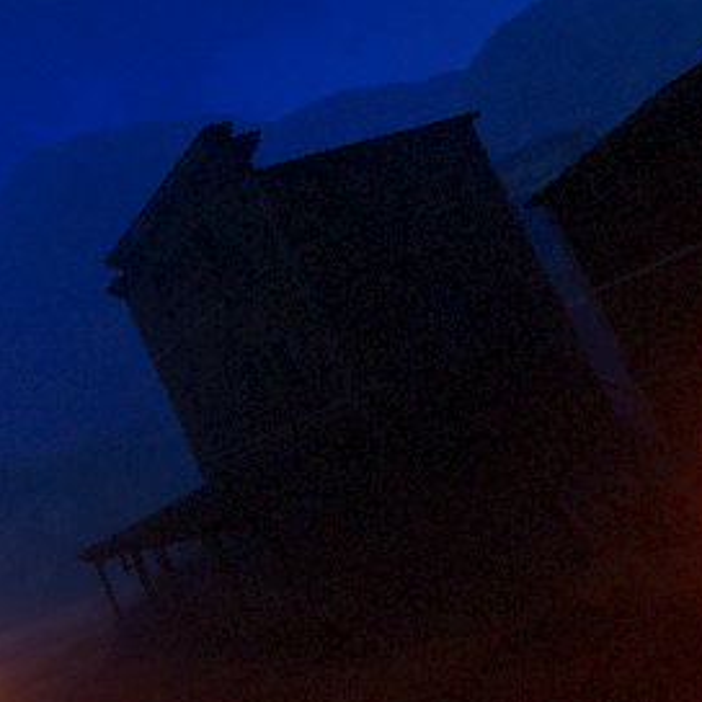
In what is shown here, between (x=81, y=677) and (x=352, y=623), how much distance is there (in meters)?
13.9

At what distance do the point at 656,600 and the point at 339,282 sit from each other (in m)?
10.4

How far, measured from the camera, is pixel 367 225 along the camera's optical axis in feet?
73.8

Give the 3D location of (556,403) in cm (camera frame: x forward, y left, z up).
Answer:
(1895, -424, -116)

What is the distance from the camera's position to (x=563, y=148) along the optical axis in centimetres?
5772

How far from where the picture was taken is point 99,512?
5918 cm

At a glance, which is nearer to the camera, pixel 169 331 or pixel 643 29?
pixel 169 331

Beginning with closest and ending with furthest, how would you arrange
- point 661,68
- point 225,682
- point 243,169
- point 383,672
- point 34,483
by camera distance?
1. point 383,672
2. point 225,682
3. point 243,169
4. point 34,483
5. point 661,68

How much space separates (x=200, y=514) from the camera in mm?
21571

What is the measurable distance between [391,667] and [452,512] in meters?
5.64

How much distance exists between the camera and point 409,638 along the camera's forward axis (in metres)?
17.2

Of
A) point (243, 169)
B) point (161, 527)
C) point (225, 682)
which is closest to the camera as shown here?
point (225, 682)

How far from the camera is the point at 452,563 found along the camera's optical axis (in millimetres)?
20966

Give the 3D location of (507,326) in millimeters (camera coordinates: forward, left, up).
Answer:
(24149, -4108, 669)

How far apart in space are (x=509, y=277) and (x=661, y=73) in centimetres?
6594

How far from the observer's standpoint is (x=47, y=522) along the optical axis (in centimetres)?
5821

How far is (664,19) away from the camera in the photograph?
3313 inches

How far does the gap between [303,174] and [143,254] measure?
754cm

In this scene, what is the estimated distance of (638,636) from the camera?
13.6 metres

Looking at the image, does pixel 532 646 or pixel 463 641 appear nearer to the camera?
pixel 532 646

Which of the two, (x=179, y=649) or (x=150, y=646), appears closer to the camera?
(x=179, y=649)

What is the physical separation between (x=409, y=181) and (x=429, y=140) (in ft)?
5.66

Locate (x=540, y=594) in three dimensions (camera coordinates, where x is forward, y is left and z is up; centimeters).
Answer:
(1724, -360, -484)
